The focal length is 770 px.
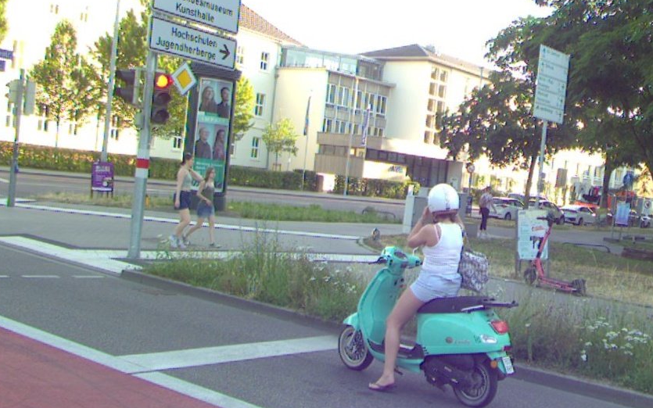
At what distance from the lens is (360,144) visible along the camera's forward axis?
65046mm

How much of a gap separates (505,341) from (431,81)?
2904 inches

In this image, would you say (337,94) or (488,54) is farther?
(337,94)

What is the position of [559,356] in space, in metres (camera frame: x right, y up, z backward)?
(2.39, -1.50, -7.69)

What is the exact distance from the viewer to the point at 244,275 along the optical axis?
1090 cm

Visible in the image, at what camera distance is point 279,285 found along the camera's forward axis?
9.95 metres

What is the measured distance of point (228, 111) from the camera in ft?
81.8

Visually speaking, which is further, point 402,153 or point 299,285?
point 402,153

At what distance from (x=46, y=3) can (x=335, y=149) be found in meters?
24.3

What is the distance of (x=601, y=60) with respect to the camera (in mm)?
17727

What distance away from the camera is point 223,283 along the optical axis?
420 inches

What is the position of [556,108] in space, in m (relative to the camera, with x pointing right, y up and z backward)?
(4.27, 1.71, -13.90)

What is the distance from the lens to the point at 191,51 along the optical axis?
13.2 metres

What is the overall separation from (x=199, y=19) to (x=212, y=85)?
11435 mm

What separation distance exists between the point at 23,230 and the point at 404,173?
177ft

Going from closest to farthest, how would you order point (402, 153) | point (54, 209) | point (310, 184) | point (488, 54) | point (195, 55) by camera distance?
point (195, 55)
point (54, 209)
point (488, 54)
point (310, 184)
point (402, 153)

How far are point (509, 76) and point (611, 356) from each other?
32.6m

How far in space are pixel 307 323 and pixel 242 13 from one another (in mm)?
6845

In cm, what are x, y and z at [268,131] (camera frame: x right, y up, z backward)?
(-449, 560, -6328)

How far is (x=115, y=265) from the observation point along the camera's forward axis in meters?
12.4

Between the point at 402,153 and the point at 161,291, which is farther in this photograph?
the point at 402,153

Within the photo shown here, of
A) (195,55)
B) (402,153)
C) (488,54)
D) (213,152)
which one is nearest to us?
(195,55)

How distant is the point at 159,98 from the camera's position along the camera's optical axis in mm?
50901
